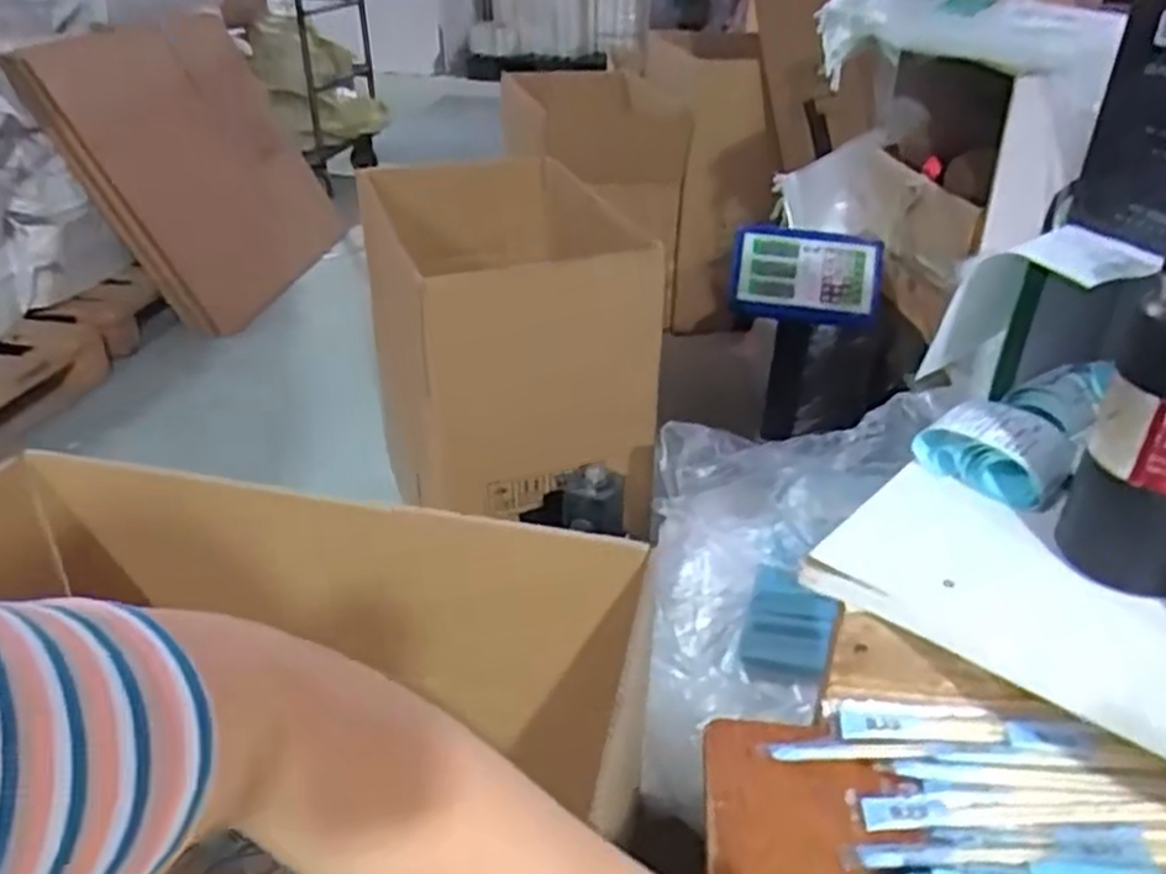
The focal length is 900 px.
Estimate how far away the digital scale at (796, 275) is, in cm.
150.3
